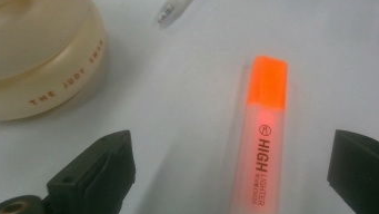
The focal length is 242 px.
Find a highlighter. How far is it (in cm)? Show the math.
Location: (257, 161)
Edges: (239, 152), (280, 157)
Size in the image = √((280 - 239)² + (157 - 152)²) = 41 px
True size ≈ 2.4 cm
Depth = focal length · true size / size in the image = 242 · 2.4 / 41 = 14.2 cm
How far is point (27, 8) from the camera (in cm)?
9.3
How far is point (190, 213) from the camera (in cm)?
13.1
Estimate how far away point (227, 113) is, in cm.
15.9
